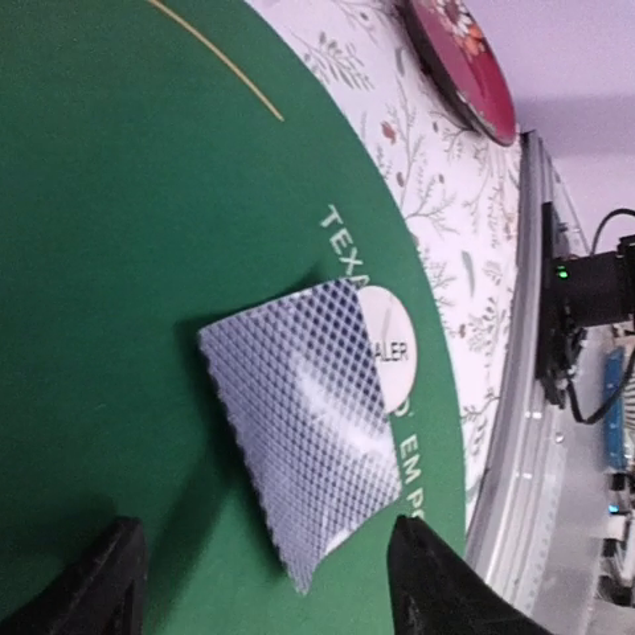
**Question:** Estimate how far the red dish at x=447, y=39 sits to the left or right of the gripper tips.
A) left by 14 cm B) right by 14 cm
**Answer:** B)

**Question:** Estimate how far the floral table cover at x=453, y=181 sits to the left or right of the gripper tips.
A) left by 11 cm B) right by 11 cm
**Answer:** B)

**Question:** From the camera, how far is the floral table cover?
A) 46 cm B) 24 cm C) 13 cm D) 7 cm
**Answer:** B)

**Question:** Tell me whether the jaws would still fall short of the red dish once pushed 10 cm along their axis.
A) Yes B) No
**Answer:** A)

